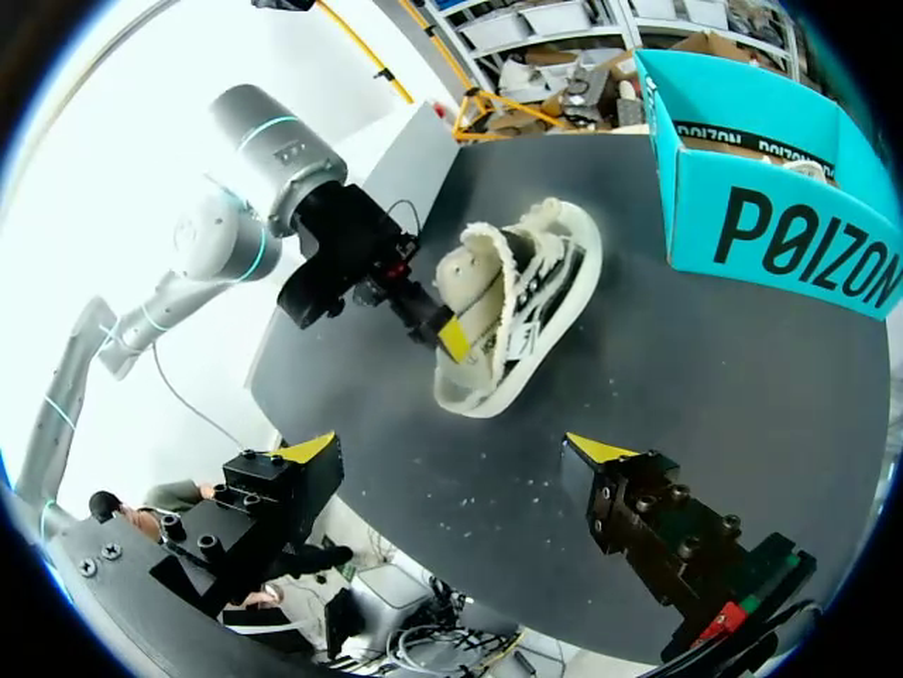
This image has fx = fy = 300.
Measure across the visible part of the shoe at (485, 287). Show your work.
Physical size ≈ 13.5 cm
Endpoints: (445, 257), (556, 342)
Apparent size = √((556 - 445)² + (342 - 257)²) = 140 px
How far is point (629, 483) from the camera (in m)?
0.06
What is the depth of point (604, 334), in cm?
27.3
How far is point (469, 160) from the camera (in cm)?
51.7
